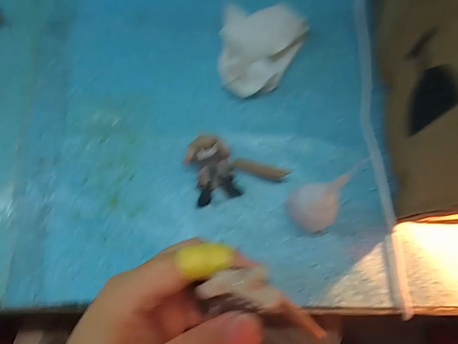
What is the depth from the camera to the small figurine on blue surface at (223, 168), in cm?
25.8
